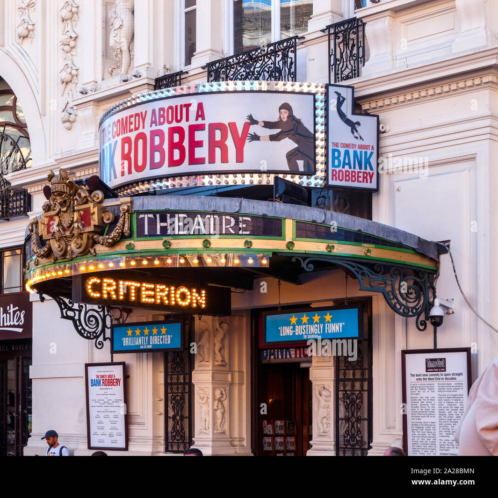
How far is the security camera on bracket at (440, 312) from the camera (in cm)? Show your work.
Opposite edges: (437, 297), (437, 327)
Actual size ~ 34.8 cm
Size in pixels = 327 - 297 = 30 px
Focal length ~ 850 px
Depth = focal length * actual size / size in pixels = 850 * 34.8 / 30 = 986.0 cm
